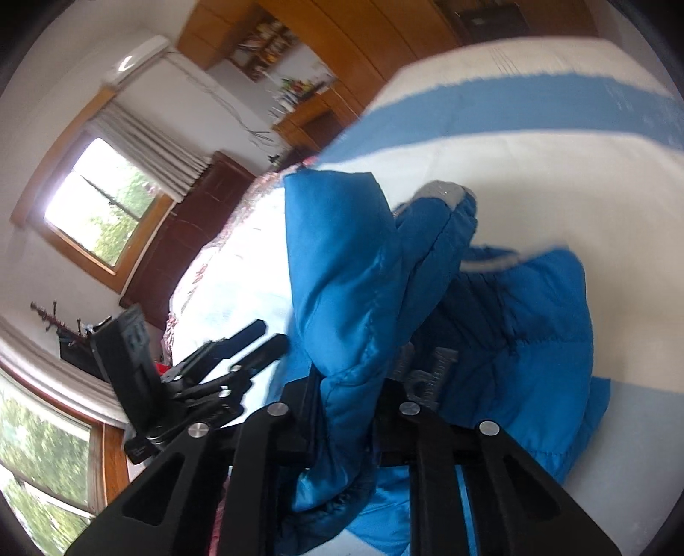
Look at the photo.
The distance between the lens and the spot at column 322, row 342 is 94 millimeters.
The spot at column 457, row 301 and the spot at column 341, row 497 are 155 millimeters apart.
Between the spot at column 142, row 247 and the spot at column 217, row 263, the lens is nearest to the spot at column 217, row 263.
